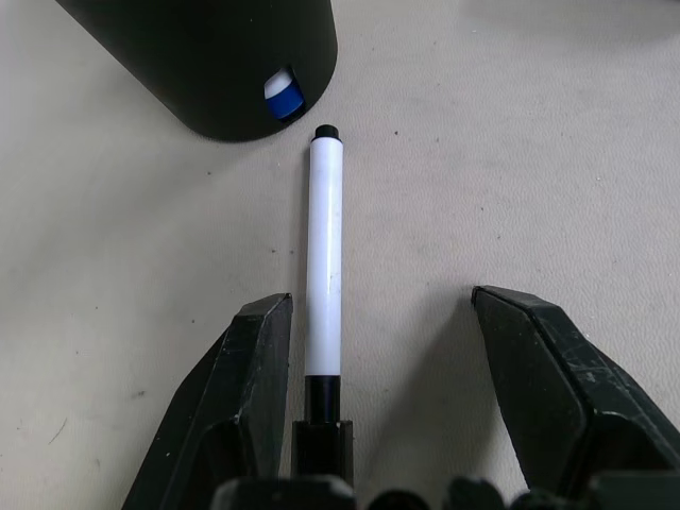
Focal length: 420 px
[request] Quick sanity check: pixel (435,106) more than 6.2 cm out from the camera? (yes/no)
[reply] Yes
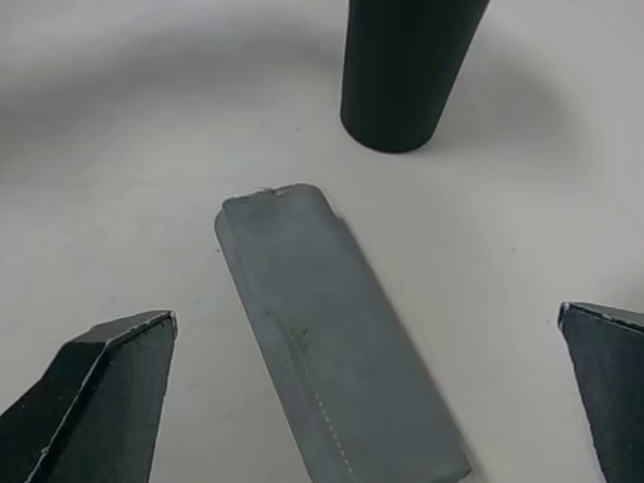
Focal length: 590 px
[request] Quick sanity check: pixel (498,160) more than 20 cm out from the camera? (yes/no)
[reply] Yes
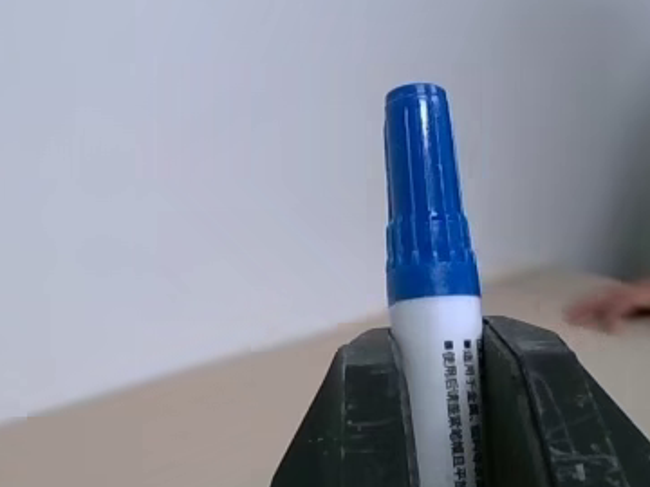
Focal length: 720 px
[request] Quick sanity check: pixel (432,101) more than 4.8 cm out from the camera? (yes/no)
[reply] Yes
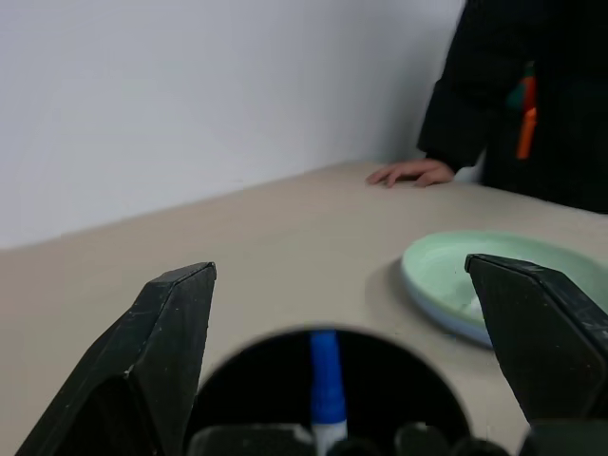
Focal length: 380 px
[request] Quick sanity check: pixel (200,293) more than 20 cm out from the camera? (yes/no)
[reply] No
